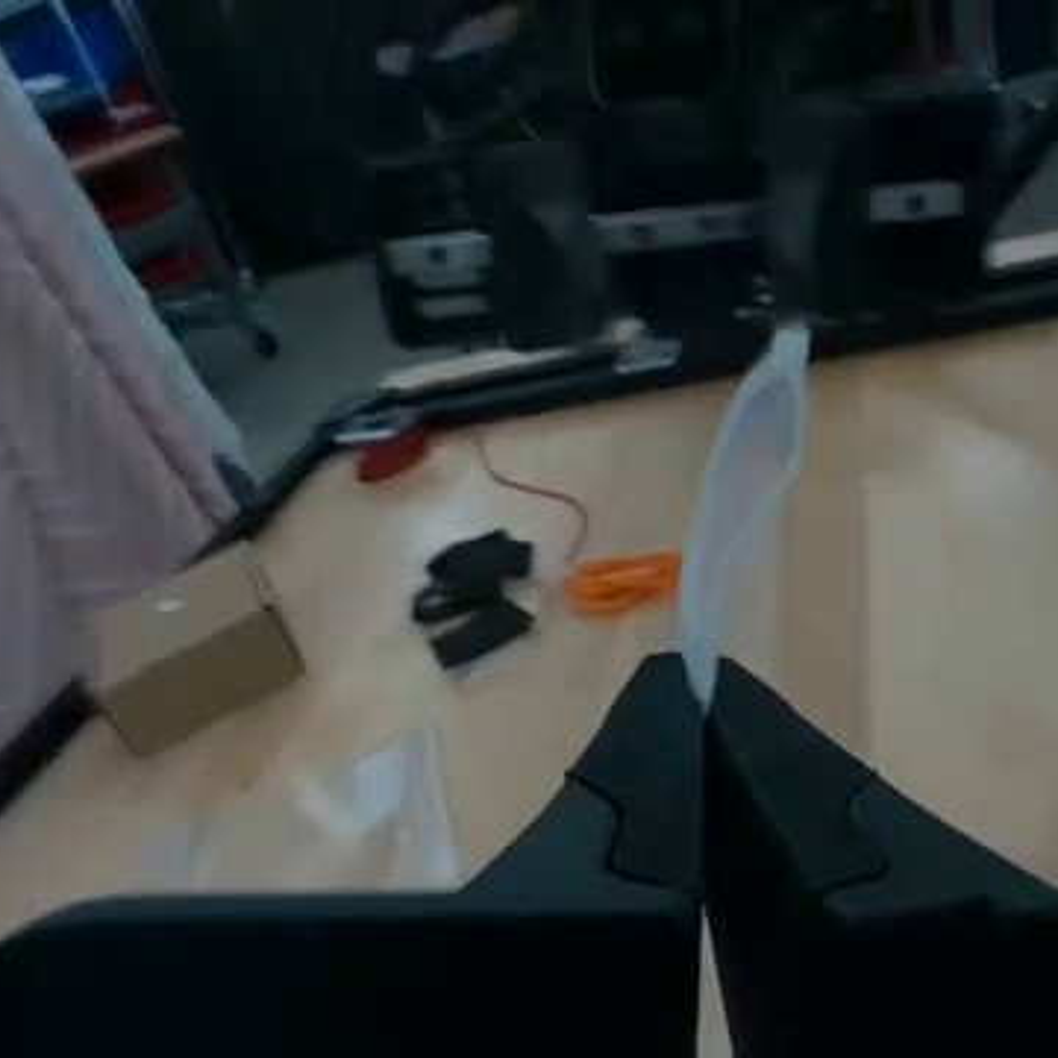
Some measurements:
**Question:** the small cardboard box, width
Report lengths in centimetres. No need to be exact. Reply in plain English.
**Answer:** The real-world width of the small cardboard box is close to 10 centimeters.

**Question:** Give the depth of the small cardboard box relative to the camera. Report lengths in centimetres. No need to be exact. Reply in plain English.
**Answer:** Along the camera's viewing axis, the small cardboard box is 53 centimeters out.

